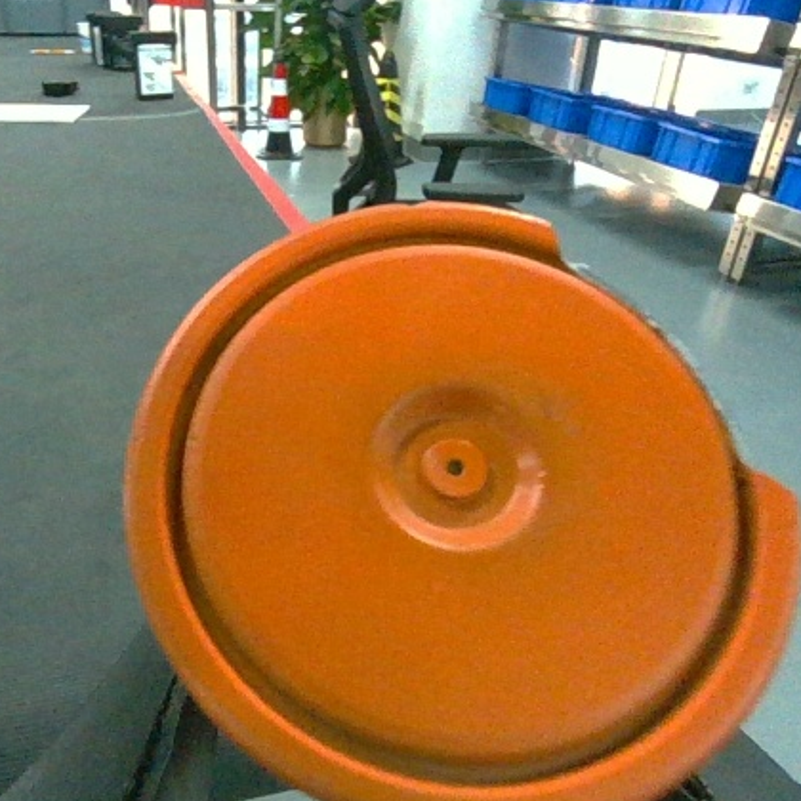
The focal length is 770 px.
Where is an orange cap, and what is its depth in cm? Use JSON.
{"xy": [466, 567], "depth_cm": 6.6}
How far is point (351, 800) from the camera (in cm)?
6.4
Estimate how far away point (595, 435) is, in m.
0.07
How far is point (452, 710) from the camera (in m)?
0.07
